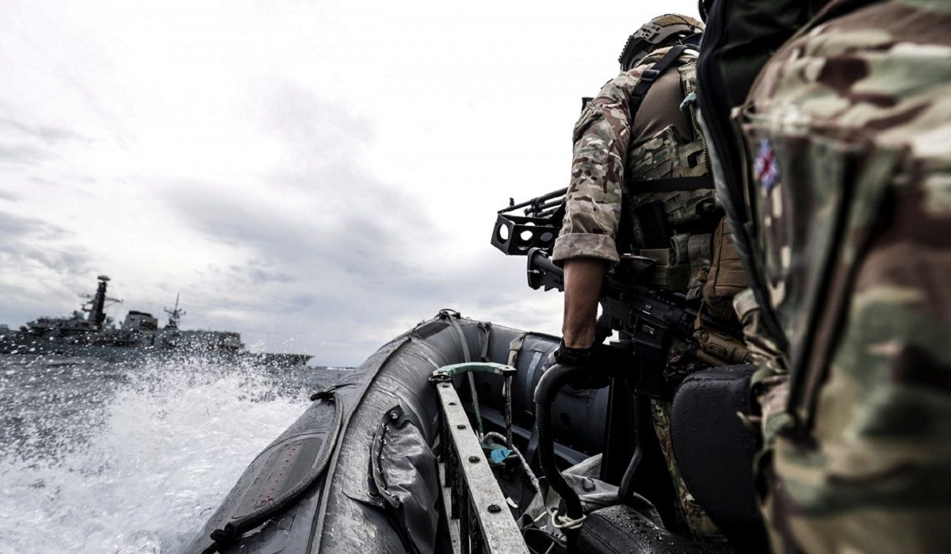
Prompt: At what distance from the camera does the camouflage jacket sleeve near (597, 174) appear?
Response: Approximately 1159 mm

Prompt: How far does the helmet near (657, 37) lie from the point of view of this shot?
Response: Approximately 1357 mm

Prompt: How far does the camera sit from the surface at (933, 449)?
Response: Approximately 375 mm

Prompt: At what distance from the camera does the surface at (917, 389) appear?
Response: Approximately 376 mm

